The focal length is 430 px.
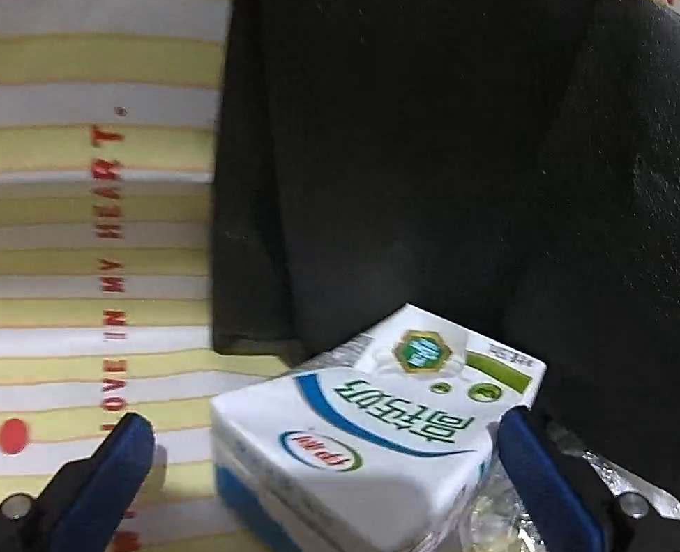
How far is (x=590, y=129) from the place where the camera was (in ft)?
0.358

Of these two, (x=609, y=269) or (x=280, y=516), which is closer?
(x=280, y=516)

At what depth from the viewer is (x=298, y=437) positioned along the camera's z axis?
97 mm

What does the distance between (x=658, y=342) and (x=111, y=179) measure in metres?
0.179

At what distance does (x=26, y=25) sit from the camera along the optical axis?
0.243 ft

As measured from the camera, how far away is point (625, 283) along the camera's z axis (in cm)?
11.4

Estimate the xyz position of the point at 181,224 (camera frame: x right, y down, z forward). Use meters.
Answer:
(-0.053, -0.018, 0.138)

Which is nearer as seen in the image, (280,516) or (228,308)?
(280,516)

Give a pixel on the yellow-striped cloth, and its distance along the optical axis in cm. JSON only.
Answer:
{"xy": [12, 178], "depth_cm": 10.1}

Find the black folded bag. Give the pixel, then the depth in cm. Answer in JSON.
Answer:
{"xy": [466, 143], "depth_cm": 11.1}

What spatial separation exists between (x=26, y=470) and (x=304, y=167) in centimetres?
13.5

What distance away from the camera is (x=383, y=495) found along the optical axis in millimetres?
85

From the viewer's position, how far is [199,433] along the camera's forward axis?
5.41 inches

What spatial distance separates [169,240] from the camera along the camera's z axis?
14.2cm

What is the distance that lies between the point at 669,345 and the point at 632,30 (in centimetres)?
9.9

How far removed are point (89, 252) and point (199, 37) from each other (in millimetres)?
84

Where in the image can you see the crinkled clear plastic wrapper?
[508,533]

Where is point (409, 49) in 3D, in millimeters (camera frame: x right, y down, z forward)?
(17, -56, 95)

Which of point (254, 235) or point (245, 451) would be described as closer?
point (245, 451)

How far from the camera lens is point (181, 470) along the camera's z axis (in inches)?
4.93
